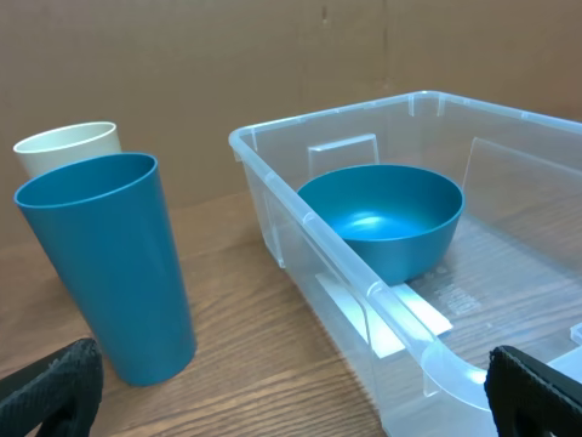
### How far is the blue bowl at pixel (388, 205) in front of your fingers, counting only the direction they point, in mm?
356

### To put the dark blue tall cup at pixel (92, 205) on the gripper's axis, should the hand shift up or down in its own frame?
down

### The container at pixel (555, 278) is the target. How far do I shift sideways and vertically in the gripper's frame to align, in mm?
right by 242, then down by 138

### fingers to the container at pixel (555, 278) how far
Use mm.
365

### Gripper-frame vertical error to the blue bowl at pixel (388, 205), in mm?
down by 118

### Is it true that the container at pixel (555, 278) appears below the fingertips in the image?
no

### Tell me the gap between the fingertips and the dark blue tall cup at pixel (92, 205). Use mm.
184

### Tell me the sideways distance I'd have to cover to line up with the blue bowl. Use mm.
right by 107

